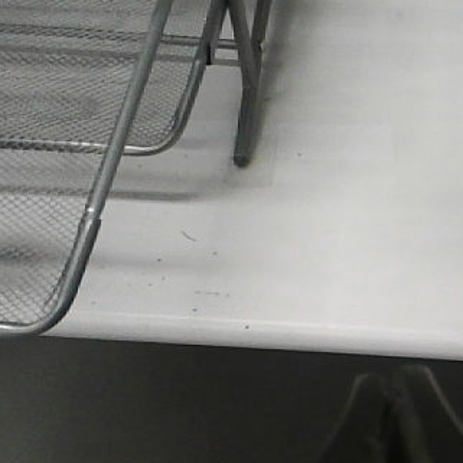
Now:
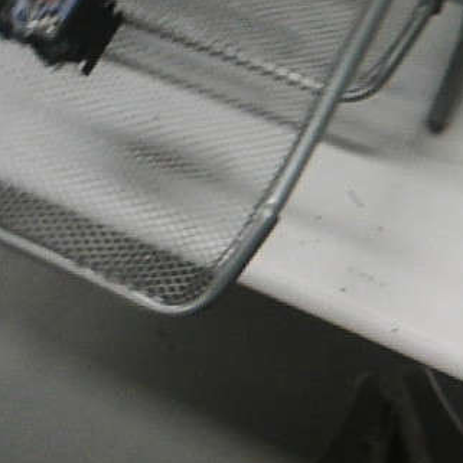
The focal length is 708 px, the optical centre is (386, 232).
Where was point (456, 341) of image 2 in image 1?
[300, 321]
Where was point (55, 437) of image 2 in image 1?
out of view
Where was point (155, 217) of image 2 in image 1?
[10, 302]
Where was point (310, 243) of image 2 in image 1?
[157, 282]
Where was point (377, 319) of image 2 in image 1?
[229, 325]
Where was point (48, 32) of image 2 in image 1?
out of view
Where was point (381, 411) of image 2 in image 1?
on the gripper
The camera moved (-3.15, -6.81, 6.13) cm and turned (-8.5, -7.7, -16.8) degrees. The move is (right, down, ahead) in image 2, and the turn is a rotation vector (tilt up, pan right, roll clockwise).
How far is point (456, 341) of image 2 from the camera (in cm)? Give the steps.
Match in image 1: (300, 321)
Lens distortion: small
Without the rotation = (300, 321) rotated by (8.5, 7.7, 16.8) degrees = (388, 202)
Parallax in y = 202 - 341 = -139 px
Pixels from centre = 202 - 232 = -30 px
Depth = (focal length * move down - pixels from centre * move ahead) / parallax = (708 * (-6.81) - (-30) * 6.13) / (-139) = (-4821.48 - (-183.9)) / (-139) = -4637.58 / (-139) = 33.4 cm
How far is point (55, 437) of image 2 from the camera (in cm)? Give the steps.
Match in image 1: out of view, so can't triangulate
Estimated depth: about 102.6 cm
